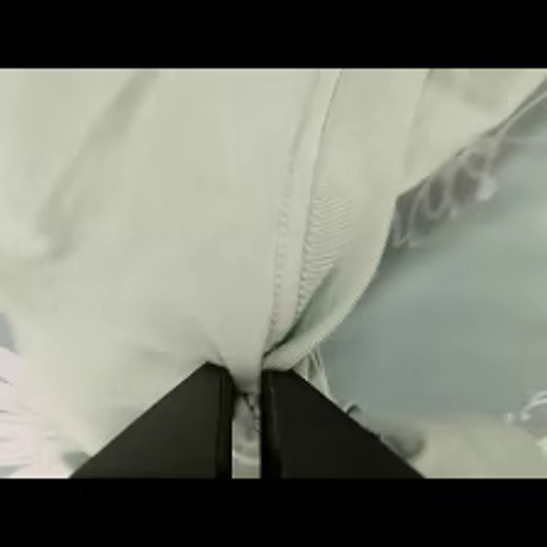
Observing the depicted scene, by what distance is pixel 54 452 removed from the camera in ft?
0.848
